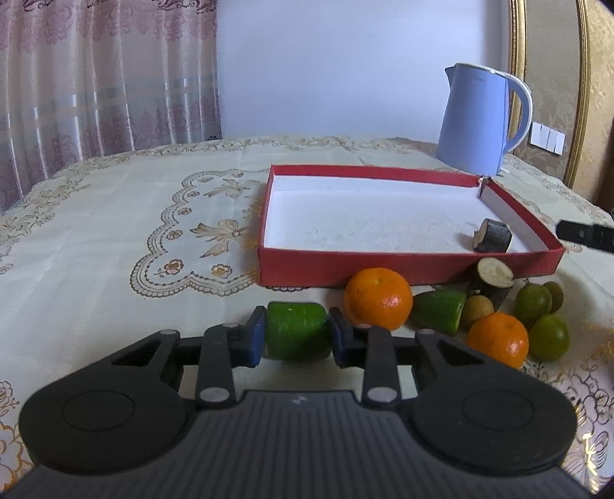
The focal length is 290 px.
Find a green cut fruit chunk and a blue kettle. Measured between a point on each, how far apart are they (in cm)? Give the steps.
Green cut fruit chunk: at (297, 328), depth ≈ 13.9 cm
Blue kettle: at (474, 142), depth ≈ 47.6 cm
Offset in the image plane ≈ 43.2 cm
Depth offset = 47.6 - 13.9 = 33.7 cm
Total distance = √(offset in the image plane² + depth offset²) = √(43.2² + 33.7²) = 54.8 cm
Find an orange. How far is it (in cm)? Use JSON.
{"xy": [378, 297], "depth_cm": 16.5}
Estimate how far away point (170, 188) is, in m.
0.37
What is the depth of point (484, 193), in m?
0.36
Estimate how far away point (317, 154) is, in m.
0.51
